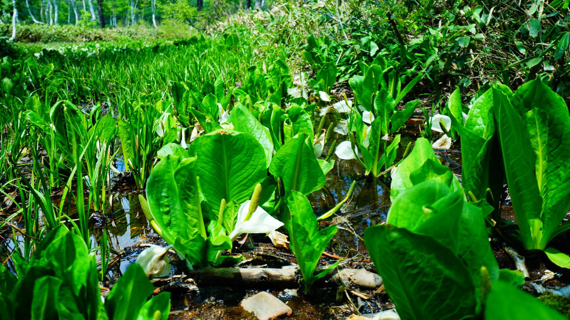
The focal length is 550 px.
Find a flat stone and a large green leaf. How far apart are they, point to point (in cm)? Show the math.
Flat stone: pixel (265, 306), depth ≈ 98.0 cm
Large green leaf: pixel (519, 170), depth ≈ 100.6 cm
Gap in the image plane ≈ 52.7 cm
Depth gap = 100.6 − 98.0 = 2.6 cm
Distance = √(gap in the image plane² + depth gap²) = √(52.7² + 2.6²) = 52.8 cm
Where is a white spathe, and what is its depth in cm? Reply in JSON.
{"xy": [253, 222], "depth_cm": 103.6}
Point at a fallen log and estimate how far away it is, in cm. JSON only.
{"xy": [276, 277], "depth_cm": 105.5}
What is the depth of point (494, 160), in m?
1.08
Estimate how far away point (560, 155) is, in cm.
103.0
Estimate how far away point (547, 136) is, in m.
1.02
